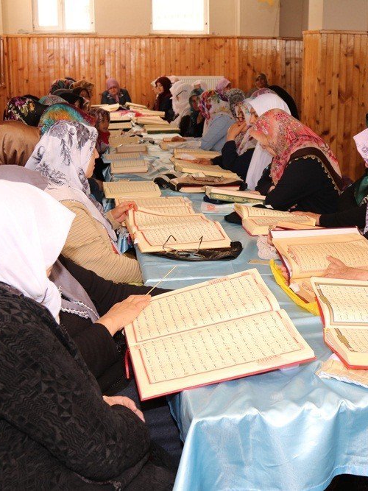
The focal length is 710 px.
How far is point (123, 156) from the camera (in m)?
5.777
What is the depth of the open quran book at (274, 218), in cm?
330.9
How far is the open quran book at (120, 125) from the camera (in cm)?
862.9
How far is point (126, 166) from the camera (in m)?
5.238
